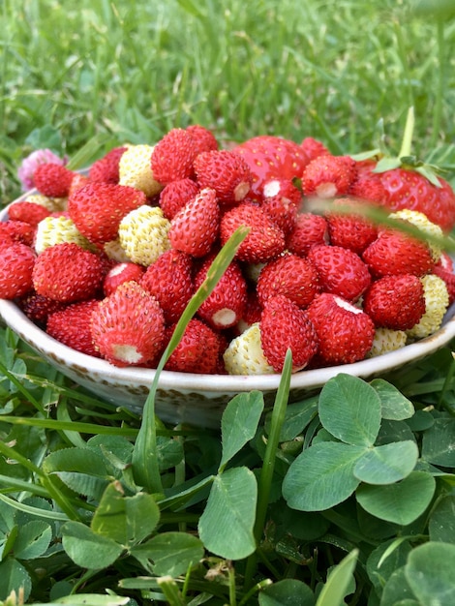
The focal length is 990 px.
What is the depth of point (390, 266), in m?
0.246
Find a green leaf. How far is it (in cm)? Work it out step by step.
Position in the image: (230, 514)
Endpoints: (224, 557), (237, 468)
Apparent span = sqrt((237 - 224)^2 + (557 - 468)^2) = 90 px
Actual span: about 1.7 cm
Depth = focal length * actual span / apparent span = 990 * 1.7 / 90 = 18.7 cm
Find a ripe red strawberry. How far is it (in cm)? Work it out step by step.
Position in the image: (129, 326)
Endpoints: (128, 365), (129, 282)
Apparent span = sqrt((129 - 128)^2 + (365 - 282)^2) = 83 px
Actual span: about 1.9 cm
Depth = focal length * actual span / apparent span = 990 * 1.9 / 83 = 22.7 cm
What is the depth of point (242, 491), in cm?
19.3
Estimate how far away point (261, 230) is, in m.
0.236
